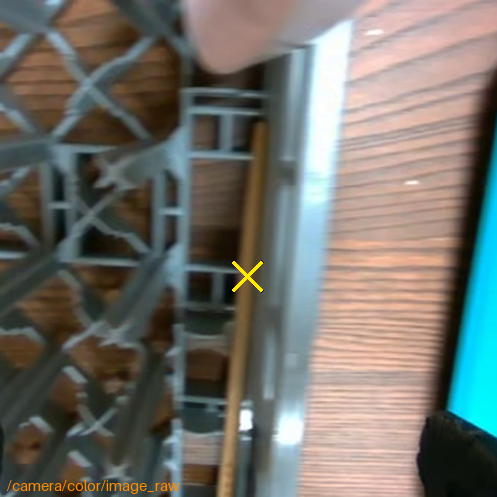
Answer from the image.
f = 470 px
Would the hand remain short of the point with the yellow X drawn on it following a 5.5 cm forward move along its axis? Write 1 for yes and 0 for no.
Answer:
1
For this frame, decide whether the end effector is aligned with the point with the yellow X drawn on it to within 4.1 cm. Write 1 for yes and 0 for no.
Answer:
1
